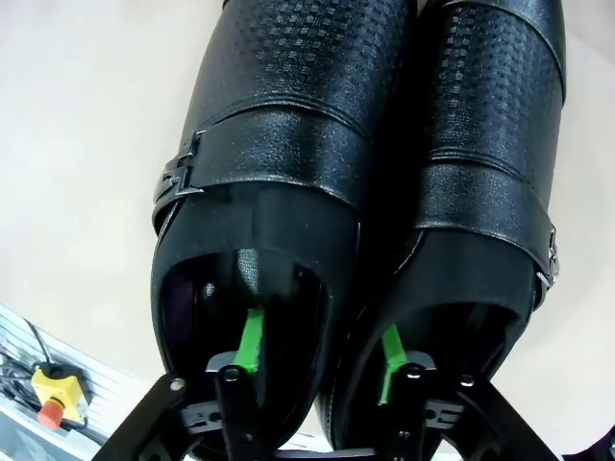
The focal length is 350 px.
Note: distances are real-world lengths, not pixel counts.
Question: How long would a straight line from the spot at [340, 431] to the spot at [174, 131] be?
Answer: 16.1 cm

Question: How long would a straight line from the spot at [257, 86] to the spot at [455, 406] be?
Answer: 11.6 cm

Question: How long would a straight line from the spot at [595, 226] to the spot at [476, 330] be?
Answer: 14.0 cm

